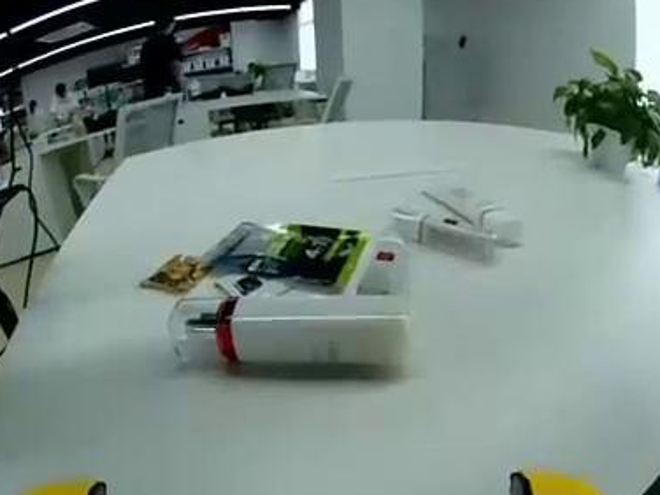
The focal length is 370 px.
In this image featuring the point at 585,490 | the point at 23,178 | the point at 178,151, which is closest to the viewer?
the point at 585,490

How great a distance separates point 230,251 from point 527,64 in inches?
126.50

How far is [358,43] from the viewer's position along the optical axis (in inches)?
111.06

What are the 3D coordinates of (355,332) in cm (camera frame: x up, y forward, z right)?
(-5.4, 23.5, 1.7)

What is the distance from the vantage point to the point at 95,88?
4.496m

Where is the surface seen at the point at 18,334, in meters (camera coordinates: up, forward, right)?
(-0.075, 0.282, -0.326)

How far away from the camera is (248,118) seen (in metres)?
3.406

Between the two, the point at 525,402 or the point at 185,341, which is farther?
the point at 185,341

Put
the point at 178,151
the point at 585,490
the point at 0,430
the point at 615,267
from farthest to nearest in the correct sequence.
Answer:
the point at 178,151 > the point at 615,267 > the point at 0,430 > the point at 585,490

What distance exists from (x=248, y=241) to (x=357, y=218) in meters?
0.143

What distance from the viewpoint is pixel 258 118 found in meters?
3.427

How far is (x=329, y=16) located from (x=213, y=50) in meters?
2.828

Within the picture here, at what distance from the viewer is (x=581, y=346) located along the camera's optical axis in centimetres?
25.8

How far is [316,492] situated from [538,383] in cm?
17.4

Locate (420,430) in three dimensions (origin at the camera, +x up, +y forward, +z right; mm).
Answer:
(-108, 200, 56)

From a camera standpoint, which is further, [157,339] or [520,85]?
[520,85]

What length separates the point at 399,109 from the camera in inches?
126.19

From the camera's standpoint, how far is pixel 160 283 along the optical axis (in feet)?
1.143

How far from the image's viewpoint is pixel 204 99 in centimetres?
304.2

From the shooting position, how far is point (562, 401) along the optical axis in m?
0.211

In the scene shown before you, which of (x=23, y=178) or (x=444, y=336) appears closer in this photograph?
(x=444, y=336)

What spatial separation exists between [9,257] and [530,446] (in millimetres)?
3092

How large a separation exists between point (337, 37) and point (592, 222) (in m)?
2.930
